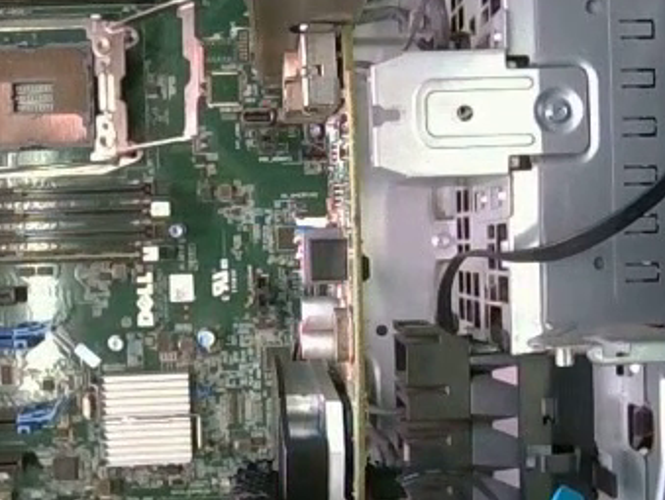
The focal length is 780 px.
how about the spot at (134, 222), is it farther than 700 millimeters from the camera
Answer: No
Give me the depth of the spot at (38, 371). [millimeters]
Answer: 367 millimeters
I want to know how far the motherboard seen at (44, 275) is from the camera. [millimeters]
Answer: 367 millimeters
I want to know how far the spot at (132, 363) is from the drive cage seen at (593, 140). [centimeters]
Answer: 23.1 centimeters
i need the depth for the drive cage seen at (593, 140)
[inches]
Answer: 12.2 inches
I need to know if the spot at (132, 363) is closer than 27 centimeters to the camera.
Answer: No
